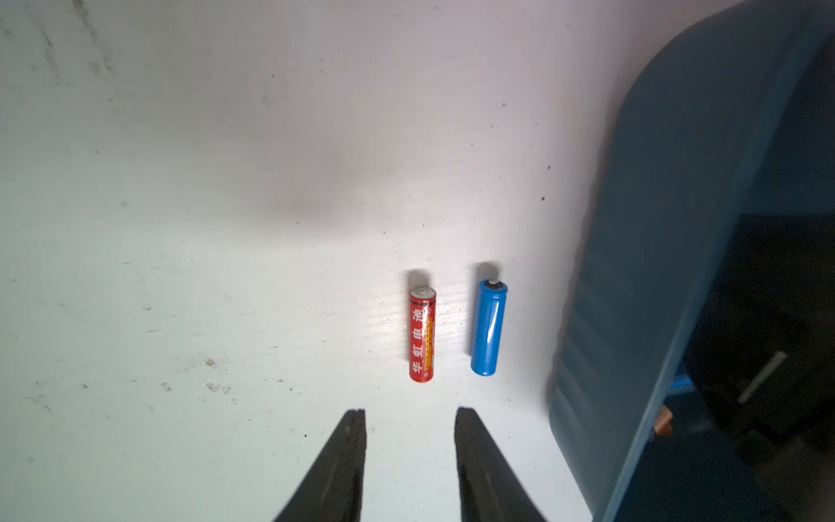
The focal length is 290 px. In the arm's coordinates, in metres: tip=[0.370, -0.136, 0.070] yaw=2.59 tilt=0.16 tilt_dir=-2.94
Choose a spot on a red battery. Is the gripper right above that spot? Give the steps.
Red battery: pixel (422, 294)
Going straight down, the gripper lands at: (400, 318)
Offset right in the image ≈ 0.009 m
Offset up in the image ≈ 0.017 m
Image right, in the arm's axes = (cos(yaw), sin(yaw)) = (cos(2.59), sin(2.59)) = (-0.852, 0.524)
Image up, in the arm's axes = (-sin(yaw), cos(yaw)) = (-0.524, -0.852)
Move = offset right * image right + offset up * image up = 0.009 * (-0.852, 0.524) + 0.017 * (-0.524, -0.852) = (-0.017, -0.010) m
New position = tip + move = (0.370, -0.136) + (-0.017, -0.010) = (0.353, -0.146) m
Distance to move = sqrt((-0.017)^2 + (-0.010)^2) = 0.01972 m
Lined up (within 0.02 m)? 0.01972 < 0.02, so yes
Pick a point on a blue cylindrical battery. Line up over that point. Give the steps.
Blue cylindrical battery: pixel (491, 287)
Going straight down, the gripper lands at: (400, 318)
Offset right in the image ≈ 0.044 m
Offset up in the image ≈ 0.019 m
Image right, in the arm's axes = (cos(yaw), sin(yaw)) = (cos(2.59), sin(2.59)) = (-0.852, 0.524)
Image up, in the arm's axes = (-sin(yaw), cos(yaw)) = (-0.524, -0.852)
Move = offset right * image right + offset up * image up = 0.044 * (-0.852, 0.524) + 0.019 * (-0.524, -0.852) = (-0.047, 0.007) m
New position = tip + move = (0.370, -0.136) + (-0.047, 0.007) = (0.323, -0.129) m
Distance to move = sqrt((-0.047)^2 + 0.007^2) = 0.048 m
Already lined up (within 0.02 m)? 0.048 >= 0.02, so no
